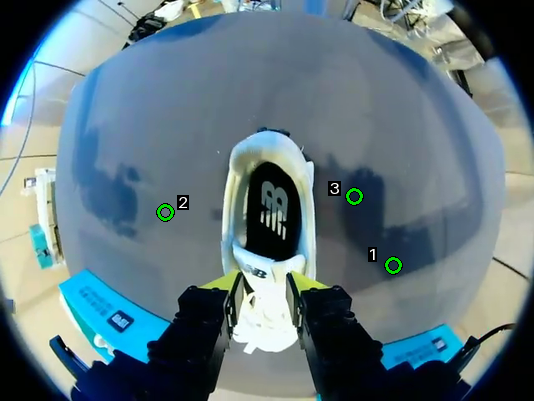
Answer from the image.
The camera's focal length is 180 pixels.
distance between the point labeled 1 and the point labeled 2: 36.7 cm.
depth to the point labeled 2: 23.9 cm.
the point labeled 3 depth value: 20.9 cm.
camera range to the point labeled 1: 21.4 cm.
